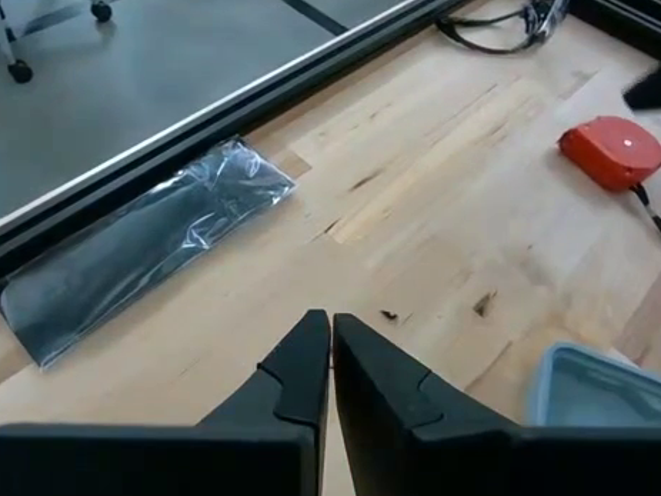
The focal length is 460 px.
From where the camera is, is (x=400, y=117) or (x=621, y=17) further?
(x=621, y=17)

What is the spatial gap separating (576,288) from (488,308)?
65 millimetres

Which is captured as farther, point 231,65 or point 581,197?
point 231,65

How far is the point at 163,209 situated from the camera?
0.29 meters

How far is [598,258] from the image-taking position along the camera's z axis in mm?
332

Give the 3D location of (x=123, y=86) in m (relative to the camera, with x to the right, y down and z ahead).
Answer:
(-0.637, -0.496, 1.364)

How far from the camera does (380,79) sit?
1.320ft

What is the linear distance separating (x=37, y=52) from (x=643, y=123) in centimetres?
163.0

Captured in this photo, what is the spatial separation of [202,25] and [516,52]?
141.3cm

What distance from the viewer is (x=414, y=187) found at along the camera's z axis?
1.117ft

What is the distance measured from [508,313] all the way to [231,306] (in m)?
0.17

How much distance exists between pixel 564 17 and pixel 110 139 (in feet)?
3.74

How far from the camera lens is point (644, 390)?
266 millimetres

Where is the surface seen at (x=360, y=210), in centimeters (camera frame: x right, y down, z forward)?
(2.0, -2.5, 32.1)

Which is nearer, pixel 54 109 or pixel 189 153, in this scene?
pixel 189 153

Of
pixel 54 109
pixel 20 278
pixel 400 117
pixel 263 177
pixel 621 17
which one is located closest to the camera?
pixel 20 278

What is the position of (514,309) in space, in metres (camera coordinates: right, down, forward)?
(0.113, 0.038, 0.299)

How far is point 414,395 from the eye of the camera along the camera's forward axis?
0.07 m

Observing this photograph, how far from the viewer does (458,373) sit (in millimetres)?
269

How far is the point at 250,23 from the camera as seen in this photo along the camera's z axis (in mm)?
1621

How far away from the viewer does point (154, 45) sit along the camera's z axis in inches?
58.46

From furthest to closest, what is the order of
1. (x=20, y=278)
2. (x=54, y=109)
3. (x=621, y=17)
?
(x=54, y=109)
(x=621, y=17)
(x=20, y=278)

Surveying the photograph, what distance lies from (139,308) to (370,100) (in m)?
0.25
